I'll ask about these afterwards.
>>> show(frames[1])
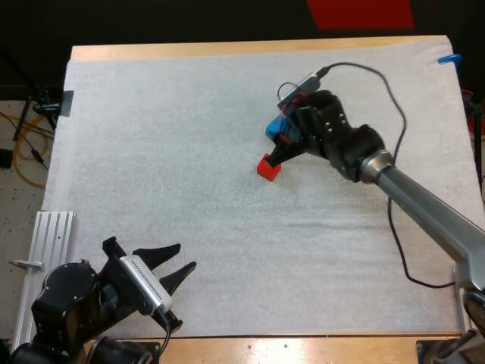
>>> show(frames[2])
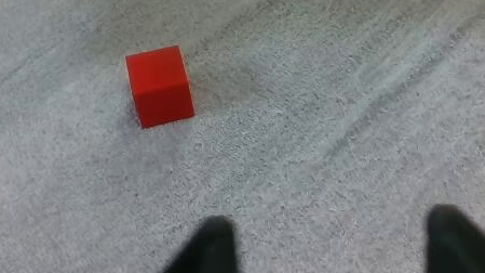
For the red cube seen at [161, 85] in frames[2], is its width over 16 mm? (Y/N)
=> Y
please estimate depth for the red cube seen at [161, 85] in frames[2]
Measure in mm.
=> 459 mm
